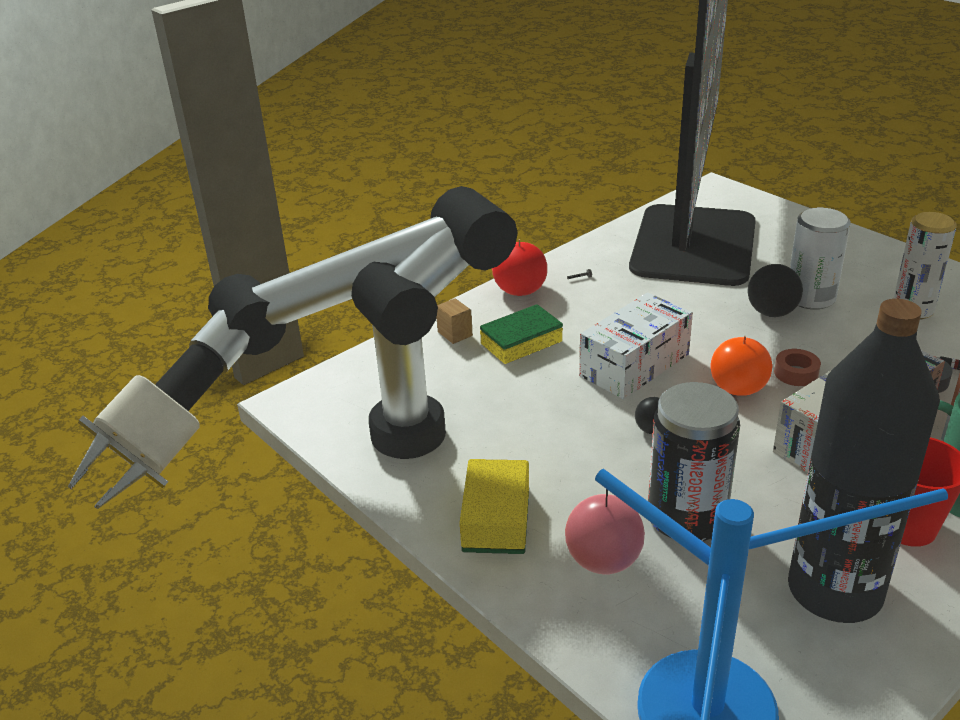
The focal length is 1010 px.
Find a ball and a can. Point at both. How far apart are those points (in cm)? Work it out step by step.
Ball: pixel (775, 290), depth: about 129.2 cm
Can: pixel (925, 260), depth: about 126.5 cm
Difference across the image: about 18.4 cm
Depth difference = 129.2 - 126.5 = 2.7 cm
Total distance = sqrt(difference across the image^2 + depth difference^2) = sqrt(18.4^2 + 2.7^2) = 18.6 cm
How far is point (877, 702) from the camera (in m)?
0.85
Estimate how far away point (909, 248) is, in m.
1.28
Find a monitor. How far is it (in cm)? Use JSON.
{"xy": [711, 227], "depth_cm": 152.8}
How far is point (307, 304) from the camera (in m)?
1.09
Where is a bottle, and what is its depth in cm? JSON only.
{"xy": [864, 468], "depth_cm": 81.6}
